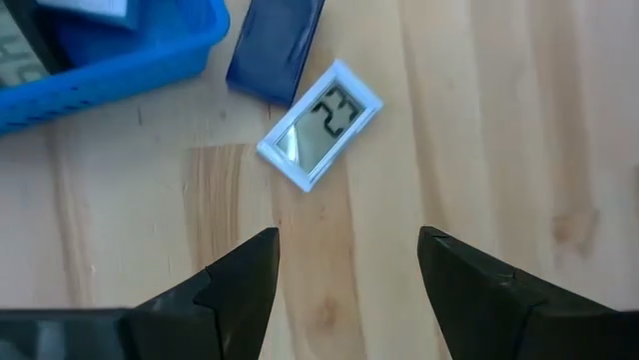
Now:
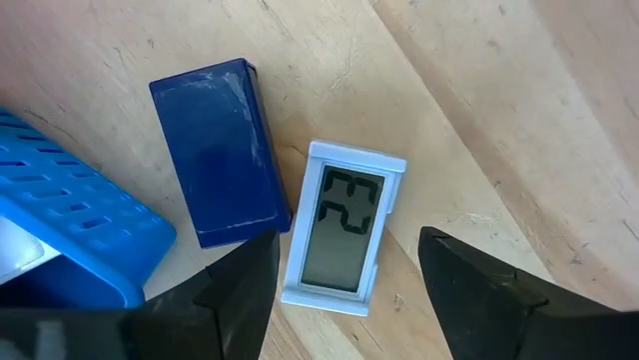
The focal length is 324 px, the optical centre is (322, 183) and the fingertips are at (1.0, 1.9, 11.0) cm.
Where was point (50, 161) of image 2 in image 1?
out of view
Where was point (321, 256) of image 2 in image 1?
[300, 136]
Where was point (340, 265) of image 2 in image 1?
[307, 149]
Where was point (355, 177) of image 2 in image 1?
[348, 99]
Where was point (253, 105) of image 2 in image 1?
[318, 13]
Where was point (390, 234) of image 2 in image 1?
[346, 154]
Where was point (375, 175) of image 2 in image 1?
[360, 105]
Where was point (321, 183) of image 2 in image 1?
[326, 89]
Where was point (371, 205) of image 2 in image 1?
[349, 122]
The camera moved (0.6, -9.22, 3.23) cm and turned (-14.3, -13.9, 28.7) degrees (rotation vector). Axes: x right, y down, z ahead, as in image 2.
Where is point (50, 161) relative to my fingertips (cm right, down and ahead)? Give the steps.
In image 1: out of view, so can't triangulate
Depth ≈ 10.8 cm
Right of the camera = (x - centre x) × depth / focal length = (50 - 322) × 10.8 / 324 = -9.1 cm
Down from the camera = (y - centre y) × depth / focal length = (161 - 183) × 10.8 / 324 = -0.7 cm
Offset = (right, down, depth) - fingertips = (-9.1, -0.7, 10.8) - (1.0, 1.9, 11.0) = (-10.1, -2.6, -0.2) cm
Would closing now pinch that exact spot? no
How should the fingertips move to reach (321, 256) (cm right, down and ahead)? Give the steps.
In image 1: (300, 136)
Lens distortion: small
Without the rotation = (300, 136) rotated by (14.3, 13.9, -28.7) degrees = (335, 49)
Disparity in y = 49 - 256 = -207 px
Pixels from centre = 49 - 183 = -134 px
Depth = (focal length × move down - pixels from centre × move ahead) / disparity = (324 × (-9.22) - (-134) × 3.23) / (-207) = (-2987.28 - (-432.82)) / (-207) = -2554.46 / (-207) = 12.3 cm
Right of the camera = (x - centre x) × depth / focal length = (321 - 322) × 12.3 / 324 = 0.0 cm
Down from the camera = (y - centre y) × depth / focal length = (256 - 183) × 12.3 / 324 = 2.8 cm
Offset = (right, down, depth) - fingertips = (0.0, 2.8, 12.3) - (1.0, 1.9, 11.0) = (-1.0, 0.9, 1.3) cm
Would closing now pinch that exact spot? maybe
